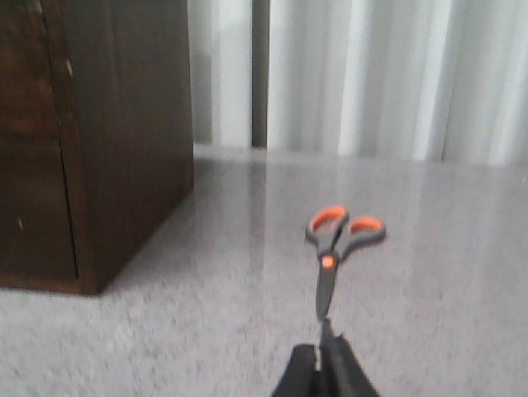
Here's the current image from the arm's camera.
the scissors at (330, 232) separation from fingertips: 0.404 m
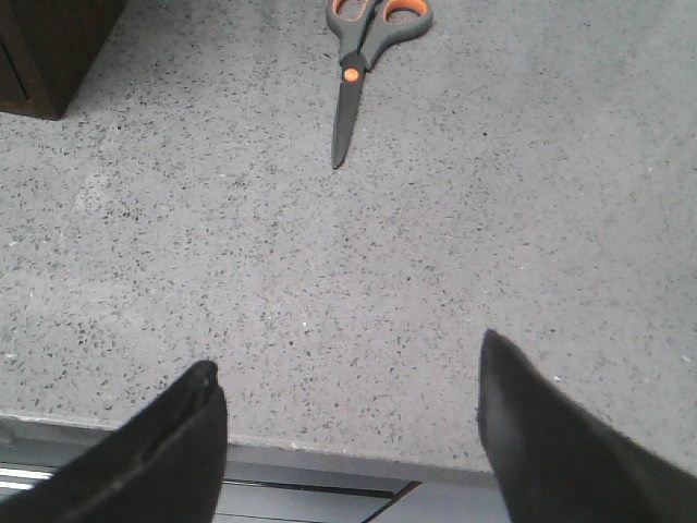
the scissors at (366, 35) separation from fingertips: 0.342 m
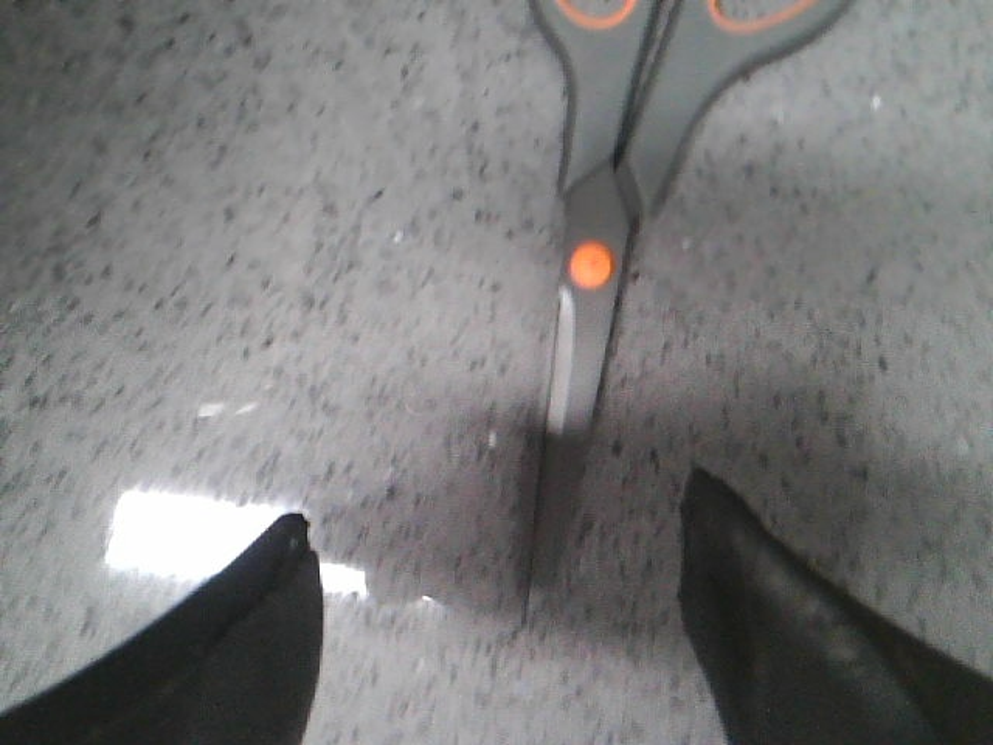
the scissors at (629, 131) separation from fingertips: 0.111 m
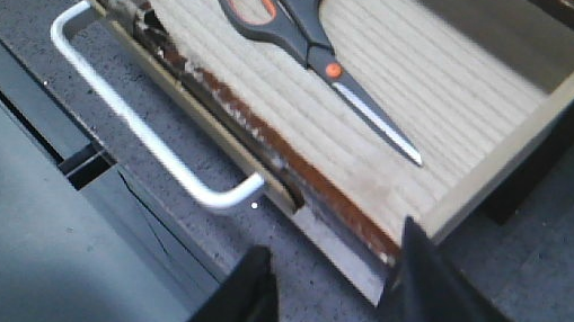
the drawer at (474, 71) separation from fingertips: 0.259 m
